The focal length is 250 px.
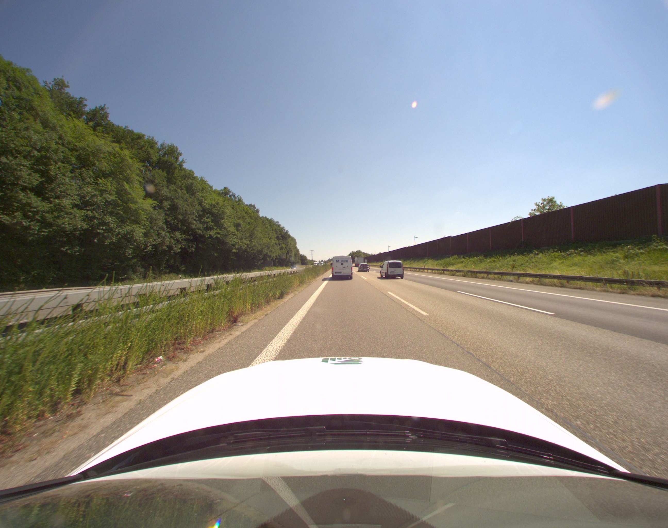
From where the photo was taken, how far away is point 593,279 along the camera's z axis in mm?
13713

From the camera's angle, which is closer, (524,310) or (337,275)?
(524,310)

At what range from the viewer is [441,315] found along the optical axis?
7214mm

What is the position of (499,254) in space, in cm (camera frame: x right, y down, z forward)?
(1942, -101, 3015)

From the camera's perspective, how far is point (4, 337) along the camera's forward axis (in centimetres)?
271

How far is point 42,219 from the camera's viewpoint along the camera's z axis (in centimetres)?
1891

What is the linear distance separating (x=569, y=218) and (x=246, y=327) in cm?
2952

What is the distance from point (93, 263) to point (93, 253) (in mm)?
1038

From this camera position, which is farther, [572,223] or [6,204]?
[572,223]

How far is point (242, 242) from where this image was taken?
56.3 metres

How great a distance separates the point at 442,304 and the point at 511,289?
288 inches

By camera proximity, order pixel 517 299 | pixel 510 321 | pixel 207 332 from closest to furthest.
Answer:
pixel 207 332
pixel 510 321
pixel 517 299

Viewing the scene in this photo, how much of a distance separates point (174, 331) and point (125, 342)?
3.07 feet

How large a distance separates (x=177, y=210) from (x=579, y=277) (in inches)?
1763

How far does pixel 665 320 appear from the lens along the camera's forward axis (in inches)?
252

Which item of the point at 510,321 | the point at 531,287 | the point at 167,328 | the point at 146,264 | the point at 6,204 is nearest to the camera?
the point at 167,328

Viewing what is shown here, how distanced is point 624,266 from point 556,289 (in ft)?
18.7

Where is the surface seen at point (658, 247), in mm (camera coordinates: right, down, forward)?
(18894, -885, 14790)

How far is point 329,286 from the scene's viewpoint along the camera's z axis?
17.1m

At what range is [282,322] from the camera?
6579 millimetres

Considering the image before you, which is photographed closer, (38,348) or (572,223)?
(38,348)

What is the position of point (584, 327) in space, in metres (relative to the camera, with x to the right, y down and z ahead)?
(5.65, 1.48, 5.74)

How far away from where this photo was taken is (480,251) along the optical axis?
123 ft
